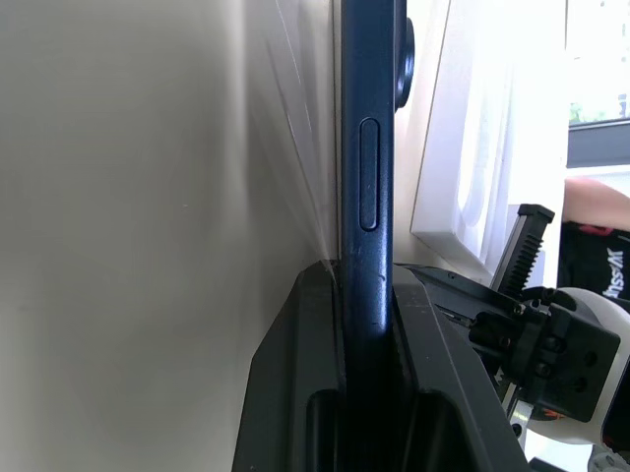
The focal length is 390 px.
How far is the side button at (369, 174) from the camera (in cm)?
7.0
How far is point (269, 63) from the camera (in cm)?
11.0
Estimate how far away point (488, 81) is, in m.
0.221
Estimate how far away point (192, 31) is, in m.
0.094
